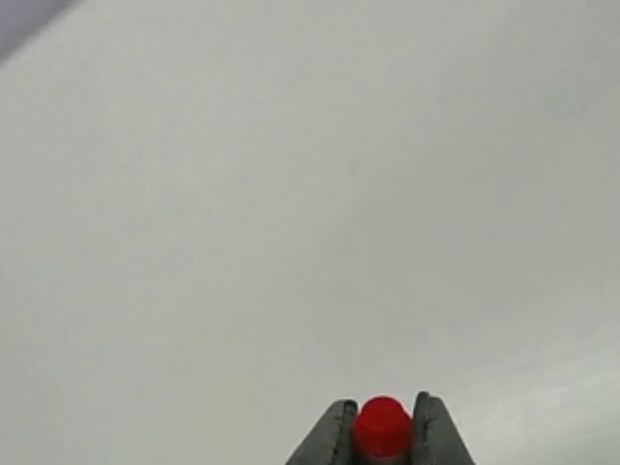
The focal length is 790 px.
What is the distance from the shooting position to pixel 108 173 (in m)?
0.522

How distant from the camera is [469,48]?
1.229 feet

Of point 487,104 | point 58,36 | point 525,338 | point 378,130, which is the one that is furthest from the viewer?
point 58,36

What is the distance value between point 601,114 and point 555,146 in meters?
0.024

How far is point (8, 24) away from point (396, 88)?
332 millimetres

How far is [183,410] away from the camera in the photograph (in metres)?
0.462

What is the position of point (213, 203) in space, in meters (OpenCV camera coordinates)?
(-0.053, -0.015, 0.465)

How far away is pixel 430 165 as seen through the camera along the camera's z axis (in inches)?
14.96

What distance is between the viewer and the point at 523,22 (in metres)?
0.359

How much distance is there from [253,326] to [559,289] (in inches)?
6.91

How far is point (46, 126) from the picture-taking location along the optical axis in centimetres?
56.5

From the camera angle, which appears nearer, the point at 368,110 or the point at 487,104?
the point at 487,104

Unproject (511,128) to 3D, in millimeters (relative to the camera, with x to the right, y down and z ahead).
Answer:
(92, -48, 356)

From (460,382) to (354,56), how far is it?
6.92 inches

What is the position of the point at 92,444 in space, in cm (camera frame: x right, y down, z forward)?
(-13.6, 13.4, 50.6)

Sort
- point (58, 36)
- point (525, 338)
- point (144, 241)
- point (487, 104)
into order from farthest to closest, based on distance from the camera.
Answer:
1. point (58, 36)
2. point (144, 241)
3. point (487, 104)
4. point (525, 338)

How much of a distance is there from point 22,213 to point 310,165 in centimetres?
24.6

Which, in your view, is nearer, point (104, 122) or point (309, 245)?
point (309, 245)

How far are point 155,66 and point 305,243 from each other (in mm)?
162

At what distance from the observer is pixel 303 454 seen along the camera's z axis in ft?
0.368

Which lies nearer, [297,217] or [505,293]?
[505,293]

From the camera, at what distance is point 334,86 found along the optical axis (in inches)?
16.56

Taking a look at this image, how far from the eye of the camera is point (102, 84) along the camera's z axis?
1.754ft
